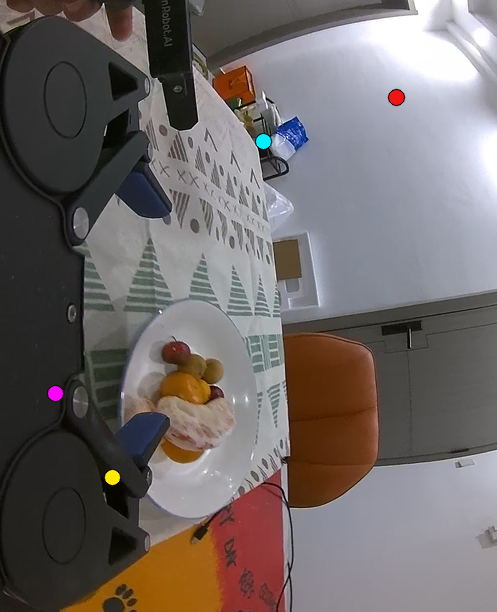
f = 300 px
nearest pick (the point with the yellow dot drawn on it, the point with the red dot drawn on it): the point with the yellow dot drawn on it
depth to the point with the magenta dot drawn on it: 0.048 metres
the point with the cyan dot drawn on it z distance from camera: 1.769 metres
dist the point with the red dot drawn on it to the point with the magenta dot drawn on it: 2.440 metres
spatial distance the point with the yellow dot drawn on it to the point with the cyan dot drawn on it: 2.034 metres
